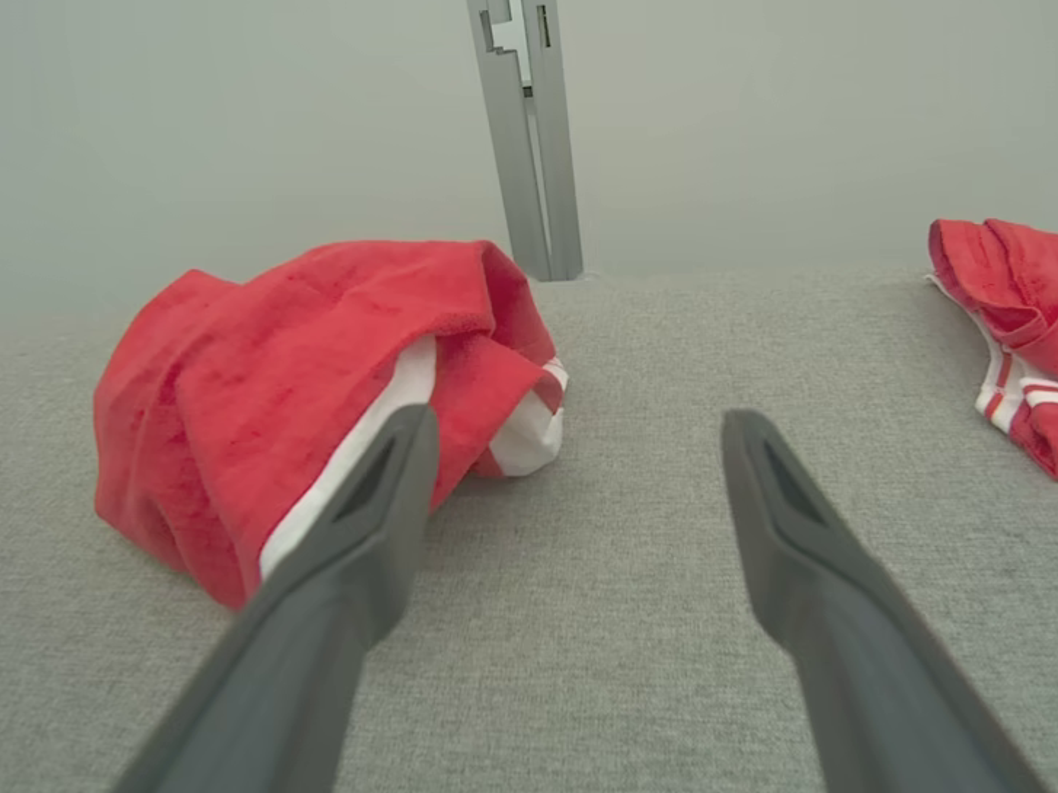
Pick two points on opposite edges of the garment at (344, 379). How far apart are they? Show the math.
True span ≈ 17.8 cm
Endpoints: (96, 493), (530, 294)
Span in pixels = sqrt((530 - 96)^2 + (493 - 294)^2) = 477 px
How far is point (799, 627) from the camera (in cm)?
8.2
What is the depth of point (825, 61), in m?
0.640
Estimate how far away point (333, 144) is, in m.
0.745
